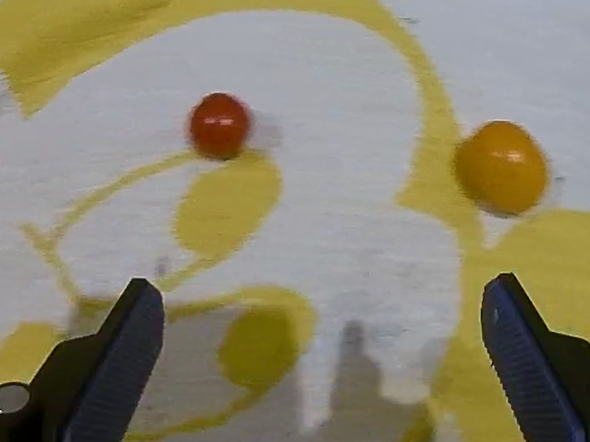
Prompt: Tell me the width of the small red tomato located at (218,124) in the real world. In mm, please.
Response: 27 millimeters

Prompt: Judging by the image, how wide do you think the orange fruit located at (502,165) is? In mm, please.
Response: 38 millimeters

